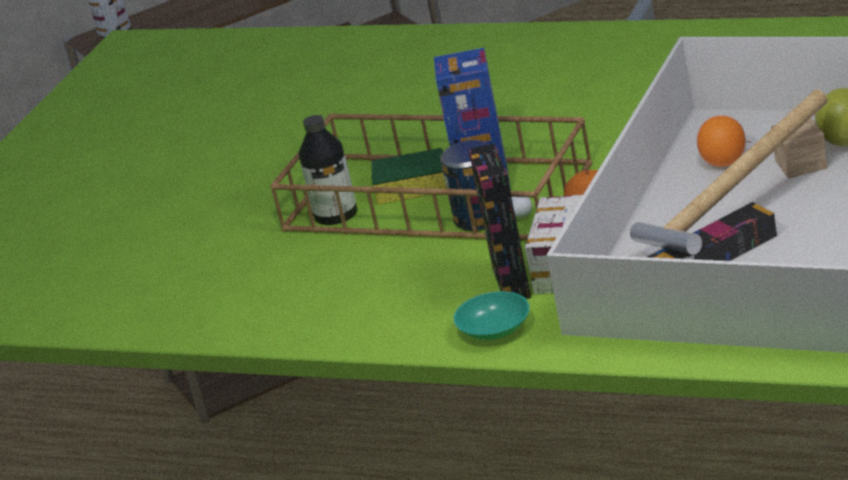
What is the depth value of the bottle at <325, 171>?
Approximately 3.01 m

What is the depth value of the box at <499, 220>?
Approximately 2.71 m

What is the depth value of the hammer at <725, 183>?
Approximately 2.78 m

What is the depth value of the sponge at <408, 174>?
Approximately 3.06 m

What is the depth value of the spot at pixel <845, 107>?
Approximately 2.91 m

